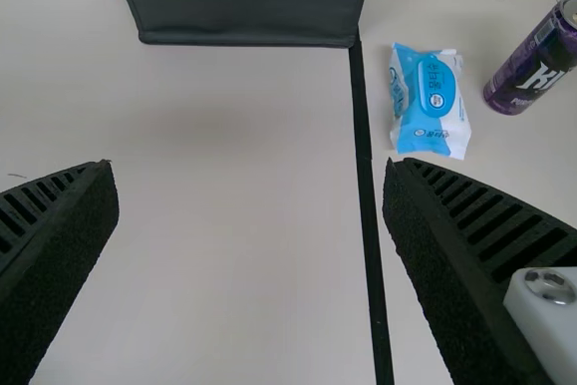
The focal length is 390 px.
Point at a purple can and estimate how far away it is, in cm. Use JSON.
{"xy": [536, 67], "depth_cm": 41.5}
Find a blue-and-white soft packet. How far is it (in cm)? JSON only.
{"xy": [429, 101], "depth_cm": 43.8}
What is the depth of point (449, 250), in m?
0.076
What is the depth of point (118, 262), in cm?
41.2
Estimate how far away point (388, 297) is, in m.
0.401
